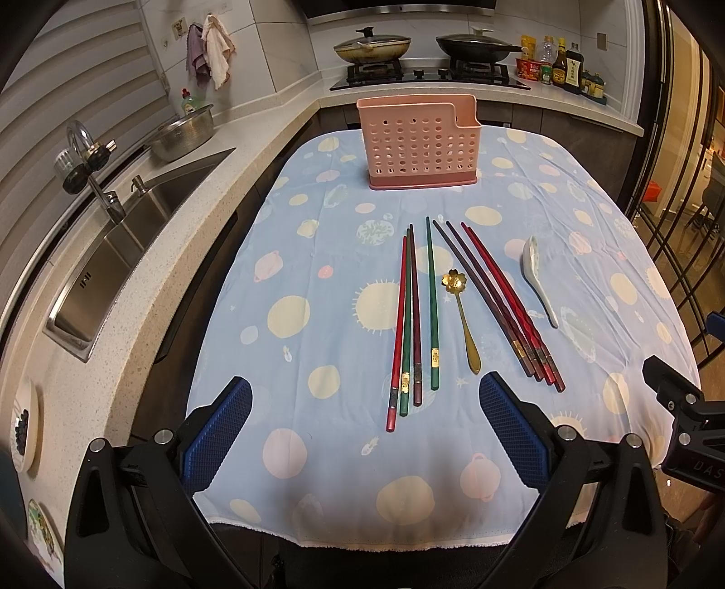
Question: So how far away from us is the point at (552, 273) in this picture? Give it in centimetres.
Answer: It's about 28.8 cm away.

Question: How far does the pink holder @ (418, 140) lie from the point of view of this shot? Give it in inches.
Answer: Roughly 14.2 in from the viewpoint.

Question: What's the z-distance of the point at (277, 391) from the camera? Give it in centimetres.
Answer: Maybe 25.6 cm.

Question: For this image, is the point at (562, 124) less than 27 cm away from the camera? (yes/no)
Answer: No

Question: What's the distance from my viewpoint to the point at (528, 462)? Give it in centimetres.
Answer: 6.3 cm from the camera.

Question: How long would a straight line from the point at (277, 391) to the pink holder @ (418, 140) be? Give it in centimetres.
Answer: Close to 37.7 cm.

